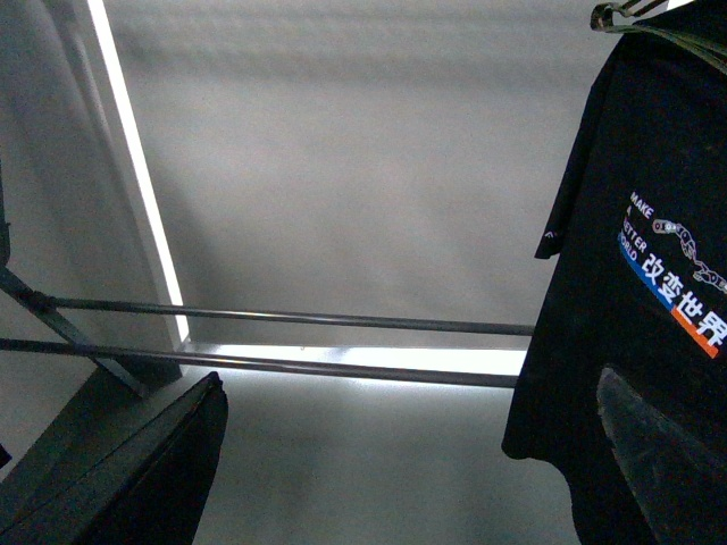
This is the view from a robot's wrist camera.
Which sits further from the lens, the spot at pixel (566, 182) or the black T-shirt at (636, 329)? Answer in a sentence.
=> Out of the black T-shirt at (636, 329) and the spot at pixel (566, 182), the one further from the camera is the spot at pixel (566, 182).
Which sits further from the lens, the spot at pixel (643, 282) or the spot at pixel (696, 420)? Answer in a sentence.
=> Out of the spot at pixel (696, 420) and the spot at pixel (643, 282), the one further from the camera is the spot at pixel (643, 282).
Which sits further from the lens, the spot at pixel (563, 268) or the spot at pixel (699, 335)? Answer in a sentence.
=> Out of the spot at pixel (699, 335) and the spot at pixel (563, 268), the one further from the camera is the spot at pixel (563, 268).
Which sits further from the lens, the spot at pixel (143, 236) or the spot at pixel (80, 89)? Answer in a sentence.
=> Out of the spot at pixel (80, 89) and the spot at pixel (143, 236), the one further from the camera is the spot at pixel (143, 236).
